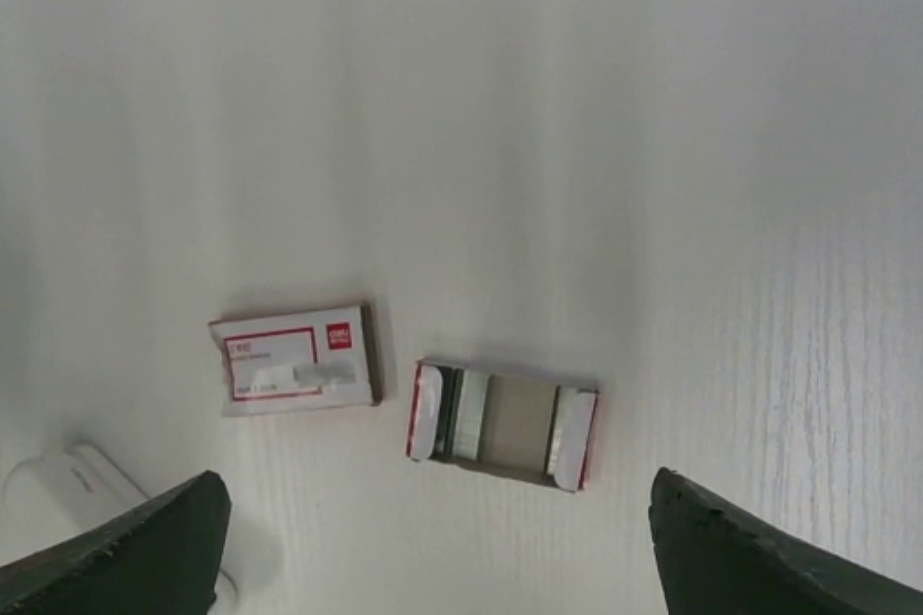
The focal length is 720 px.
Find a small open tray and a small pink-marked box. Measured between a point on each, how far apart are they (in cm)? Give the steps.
Small open tray: at (500, 425), depth ≈ 27.4 cm
Small pink-marked box: at (297, 359), depth ≈ 28.3 cm
Offset in the image plane ≈ 8.3 cm
Depth offset = 28.3 - 27.4 = 0.9 cm
Straight-line distance = √(offset in the image plane² + depth offset²) = √(8.3² + 0.9²) = 8.3 cm
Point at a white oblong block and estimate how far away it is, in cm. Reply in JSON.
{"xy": [88, 482], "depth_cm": 30.7}
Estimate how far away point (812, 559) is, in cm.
9.8
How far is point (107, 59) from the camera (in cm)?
29.4
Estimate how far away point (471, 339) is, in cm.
27.4
